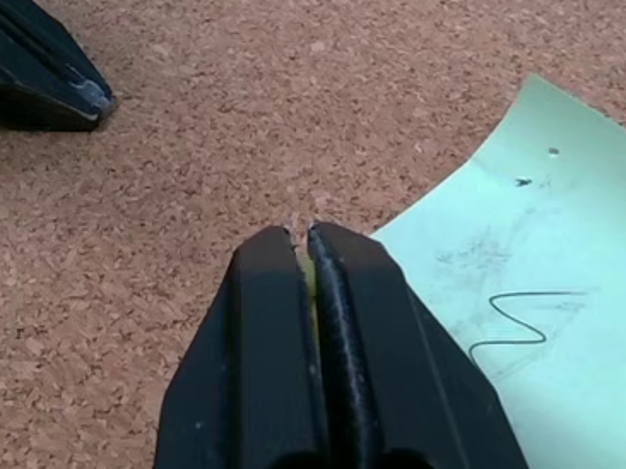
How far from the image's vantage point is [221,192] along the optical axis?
125 millimetres

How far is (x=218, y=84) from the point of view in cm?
14.3

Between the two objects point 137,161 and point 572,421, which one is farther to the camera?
point 137,161

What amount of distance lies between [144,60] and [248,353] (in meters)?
0.100

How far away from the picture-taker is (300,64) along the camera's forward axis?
0.482ft

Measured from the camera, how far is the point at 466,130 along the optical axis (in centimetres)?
13.5

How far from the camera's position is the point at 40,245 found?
118 mm

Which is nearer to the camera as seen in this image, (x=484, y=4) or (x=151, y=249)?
(x=151, y=249)

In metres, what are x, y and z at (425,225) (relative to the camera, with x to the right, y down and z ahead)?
(0.019, -0.002, 0.120)

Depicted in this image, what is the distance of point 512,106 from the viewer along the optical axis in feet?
0.451

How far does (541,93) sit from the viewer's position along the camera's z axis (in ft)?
0.458

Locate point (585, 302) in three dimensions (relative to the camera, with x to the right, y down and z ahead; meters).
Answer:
(0.042, 0.010, 0.111)

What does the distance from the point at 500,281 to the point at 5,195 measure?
0.091m

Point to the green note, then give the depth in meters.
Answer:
(584, 288), 0.113 meters

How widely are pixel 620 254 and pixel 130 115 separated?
95 millimetres

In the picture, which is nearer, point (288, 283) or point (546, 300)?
point (288, 283)

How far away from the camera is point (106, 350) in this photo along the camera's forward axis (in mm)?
106
